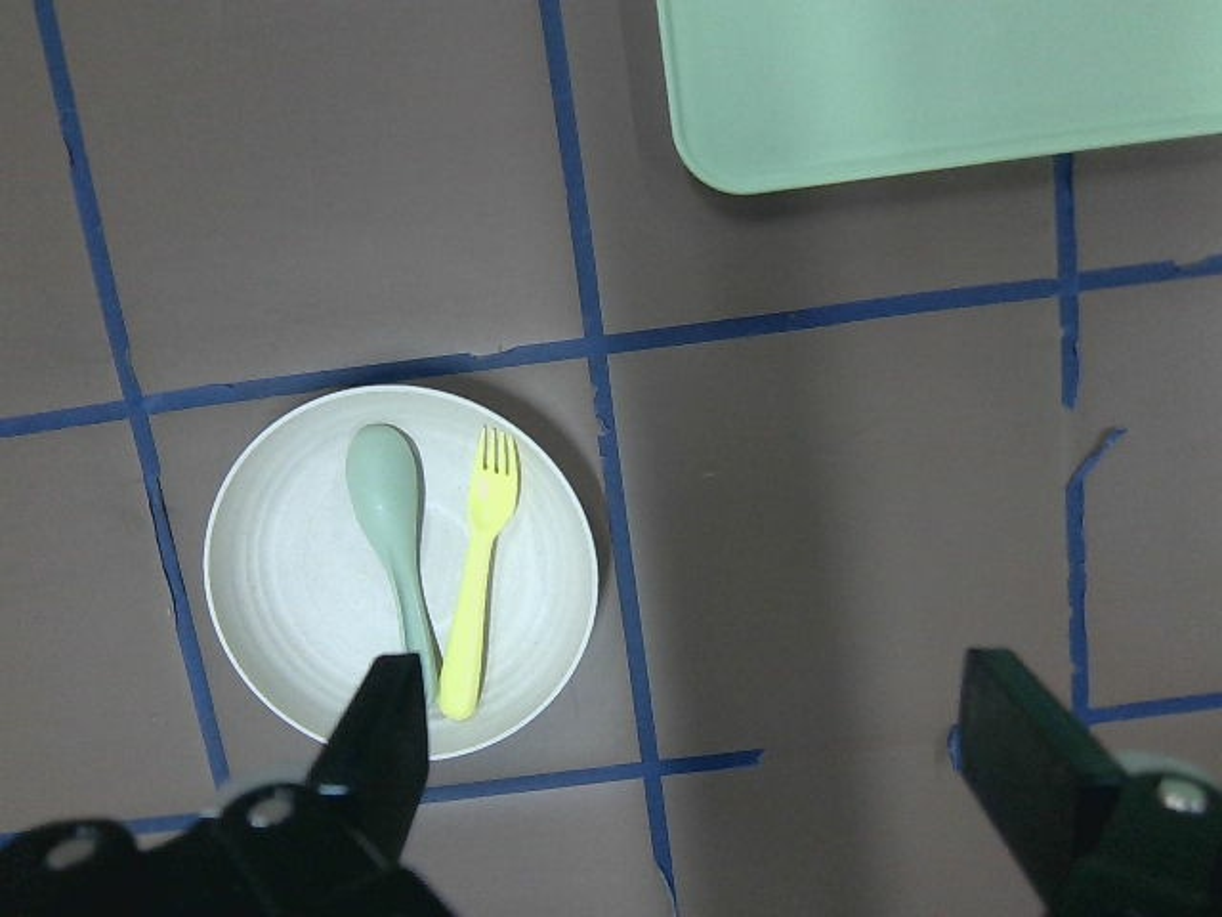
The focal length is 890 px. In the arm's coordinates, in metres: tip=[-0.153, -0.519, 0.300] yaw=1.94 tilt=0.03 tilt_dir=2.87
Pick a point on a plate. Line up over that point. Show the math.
Plate: pixel (302, 612)
Where the gripper would land: (651, 424)
Error right in the picture: about -0.186 m
Error up in the picture: about -0.098 m
Picture right, in the arm's axes = (cos(yaw), sin(yaw)) = (cos(1.94), sin(1.94)) = (-0.361, 0.933)
Picture up, in the arm's axes = (-sin(yaw), cos(yaw)) = (-0.933, -0.361)
Move = error right * picture right + error up * picture up = -0.186 * (-0.361, 0.933) + (-0.098) * (-0.933, -0.361) = (0.159, -0.138) m
Target = tip + move = (-0.153, -0.519) + (0.159, -0.138) = (0.006, -0.657) m
Length of the move = sqrt(0.159^2 + (-0.138)^2) = 0.211 m
Lined up already (within 0.02 m)? 0.211 >= 0.02, so no
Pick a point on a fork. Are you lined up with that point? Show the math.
Fork: pixel (499, 476)
Where the gripper would land: (651, 424)
Error right in the picture: about -0.077 m
Error up in the picture: about -0.024 m
Picture right, in the arm's axes = (cos(yaw), sin(yaw)) = (cos(1.94), sin(1.94)) = (-0.361, 0.933)
Picture up, in the arm's axes = (-sin(yaw), cos(yaw)) = (-0.933, -0.361)
Move = error right * picture right + error up * picture up = -0.077 * (-0.361, 0.933) + (-0.024) * (-0.933, -0.361) = (0.050, -0.063) m
Target = tip + move = (-0.153, -0.519) + (0.050, -0.063) = (-0.103, -0.582) m
Length of the move = sqrt(0.050^2 + (-0.063)^2) = 0.080 m
Lined up (within 0.02 m)? 0.080 >= 0.02, so no
